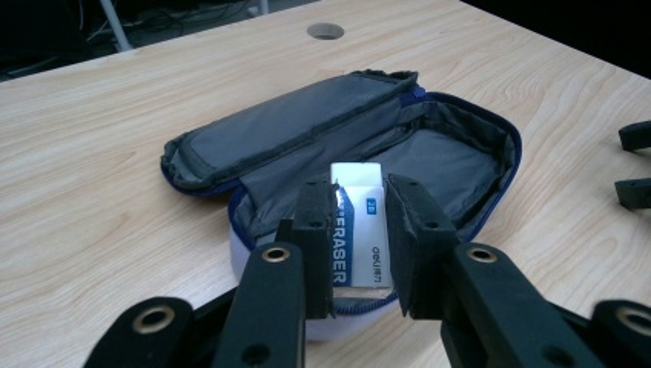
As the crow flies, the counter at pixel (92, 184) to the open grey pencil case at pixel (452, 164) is 28.3 centimeters.
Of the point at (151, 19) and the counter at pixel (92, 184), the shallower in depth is the counter at pixel (92, 184).
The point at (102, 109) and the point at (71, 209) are 12.0 centimeters apart.
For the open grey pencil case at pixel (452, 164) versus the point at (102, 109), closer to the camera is the open grey pencil case at pixel (452, 164).
